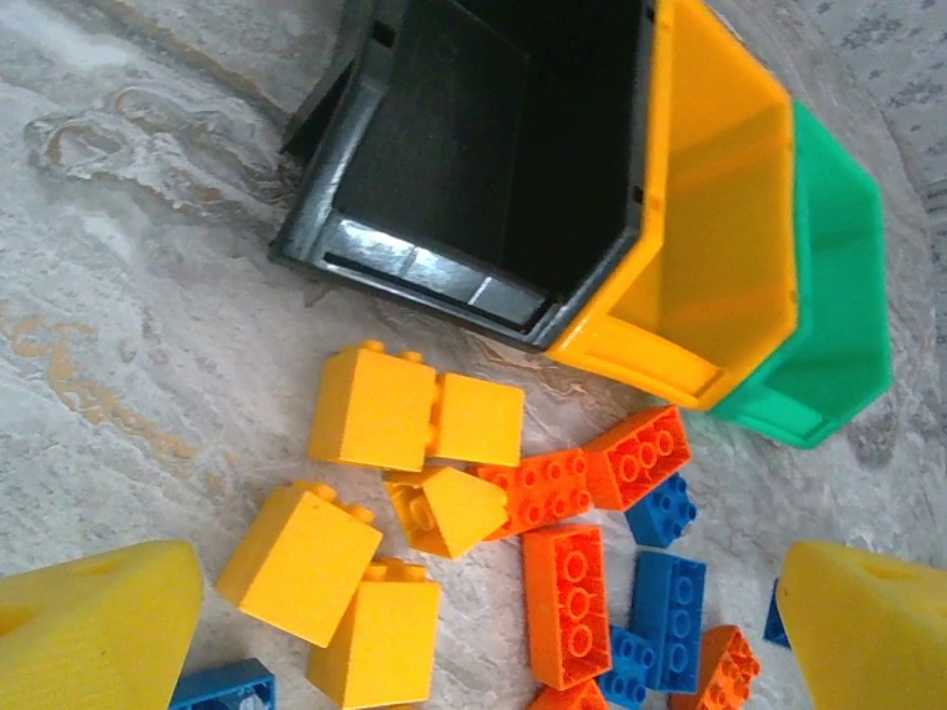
Prompt: If things can only be pushed rightward in the camera's view, which of the blue brick at 669,583 or the yellow brick at 449,509 should be pushed to widen the gap between them?
Response: the blue brick

Prompt: If this photo were mirrored horizontally, which would appear on the left, the yellow brick at 449,509 or the yellow lego at 293,573?
Response: the yellow brick

Prompt: Nudging the blue brick at 669,583 so it sits further from the image's vertical centre line means moving it which way, right or left?
Response: right

